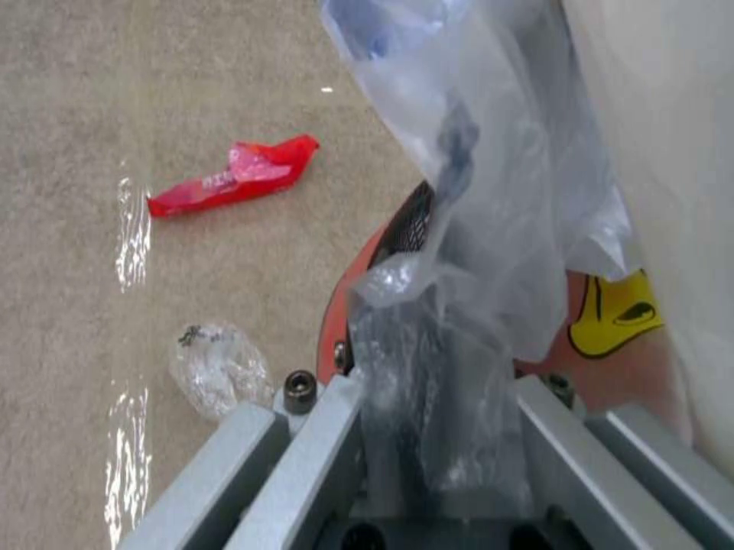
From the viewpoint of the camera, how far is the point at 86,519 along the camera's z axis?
0.370 m

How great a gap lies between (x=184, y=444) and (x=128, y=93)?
397 millimetres

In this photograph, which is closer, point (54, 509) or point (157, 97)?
point (54, 509)

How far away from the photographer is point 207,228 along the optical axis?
0.506 meters

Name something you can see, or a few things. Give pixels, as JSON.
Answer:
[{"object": "trash bin", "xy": [359, 283]}]

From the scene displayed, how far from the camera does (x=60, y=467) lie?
0.380m

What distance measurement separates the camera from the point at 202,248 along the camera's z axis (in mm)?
495

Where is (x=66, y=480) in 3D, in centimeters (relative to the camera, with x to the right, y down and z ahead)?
(-30.5, 15.5, 37.7)

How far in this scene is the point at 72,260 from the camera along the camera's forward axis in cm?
45.0

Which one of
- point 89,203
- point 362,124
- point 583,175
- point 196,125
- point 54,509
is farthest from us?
point 362,124

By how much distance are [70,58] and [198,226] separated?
28.4 cm

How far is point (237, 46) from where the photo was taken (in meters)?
0.629

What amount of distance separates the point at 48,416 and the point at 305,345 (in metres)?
0.276

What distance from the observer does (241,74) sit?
0.612 meters

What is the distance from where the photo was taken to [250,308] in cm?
48.3

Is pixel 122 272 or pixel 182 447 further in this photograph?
pixel 122 272

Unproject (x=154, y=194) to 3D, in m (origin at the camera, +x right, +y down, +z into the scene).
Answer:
(-0.288, -0.083, 0.504)

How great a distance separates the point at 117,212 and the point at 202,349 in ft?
0.677
